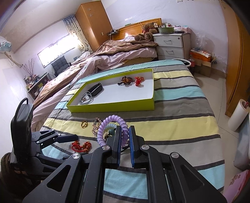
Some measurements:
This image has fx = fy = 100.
**Question:** camera to the striped cloth at pixel (x=179, y=109) distance pls
**Answer:** Relative to the camera, the striped cloth at pixel (x=179, y=109) sits at a depth of 0.179 m.

**Question:** How far is the bed at pixel (x=109, y=52) to the surface at (x=125, y=103)?
**Answer:** In the real scene, the bed at pixel (x=109, y=52) and the surface at (x=125, y=103) are separated by 0.962 m, point to point.

**Question:** Say which is nearer to the lens: the bed at pixel (x=109, y=52) or the surface at (x=125, y=103).
**Answer:** The nearer to the camera, of the bed at pixel (x=109, y=52) and the surface at (x=125, y=103), is the surface at (x=125, y=103).

**Question:** Is the surface at (x=105, y=163) set back farther from the camera than the white nightstand at pixel (x=171, y=45)? (Y/N)
**Answer:** N

**Question:** how far away is the surface at (x=150, y=24) from the camera in this shot
**Answer:** The range from the camera to the surface at (x=150, y=24) is 1.032 m.

**Question:** How far apart are the striped cloth at pixel (x=179, y=109) and the white nightstand at pixel (x=171, y=45) in real space, point to point?
**Answer:** Between the striped cloth at pixel (x=179, y=109) and the white nightstand at pixel (x=171, y=45), the distance is 1.083 m.

**Question:** Using depth, how far is the surface at (x=64, y=152) from the surface at (x=91, y=48)?
**Answer:** The real-world distance between the surface at (x=64, y=152) and the surface at (x=91, y=48) is approximately 2.978 m.

**Question:** Need the farther of the surface at (x=64, y=152) and the surface at (x=114, y=183) from the camera.
**Answer:** Of the surface at (x=64, y=152) and the surface at (x=114, y=183), the more distant from the viewpoint is the surface at (x=64, y=152).

